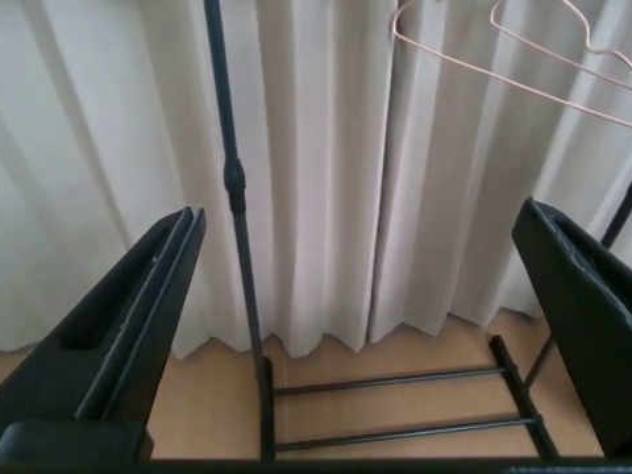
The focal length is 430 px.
Estimate the extra distance from the camera to the surface at (385,412) compared with the surface at (361,115). (in meters) Leave out the unit.
0.4
Estimate the extra distance from the camera to the surface at (445,370) compared with the surface at (566,203). (in meters) Leave out the unit.
0.2
The surface at (174,453) to the surface at (361,115), how far, in meters? Leave out the unit.
1.0
How far is the surface at (174,453) from me, looking through this camera, in meters? Leave out the unit.
1.2
Need depth of the surface at (452,221) from the camera. (in meters) Leave out the unit.
1.1
what is distance between the surface at (352,414) and the surface at (445,370)
(in meters) Leave out the unit.
0.3
If I'm looking through this camera, how far away is the surface at (352,414), in meters? Leave out the unit.
1.3
